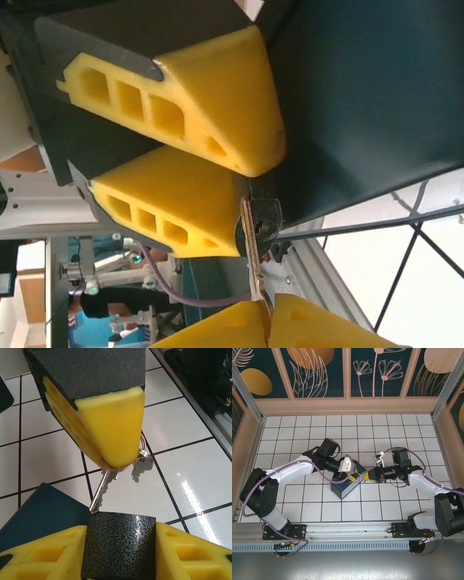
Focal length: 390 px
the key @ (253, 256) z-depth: 9.4 cm
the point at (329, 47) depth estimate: 9.0 cm
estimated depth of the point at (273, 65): 10.8 cm
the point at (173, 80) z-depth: 9.1 cm
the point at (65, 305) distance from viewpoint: 104.1 cm
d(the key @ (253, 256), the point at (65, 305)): 109.7 cm
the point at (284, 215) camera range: 12.5 cm
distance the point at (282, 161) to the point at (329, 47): 3.7 cm
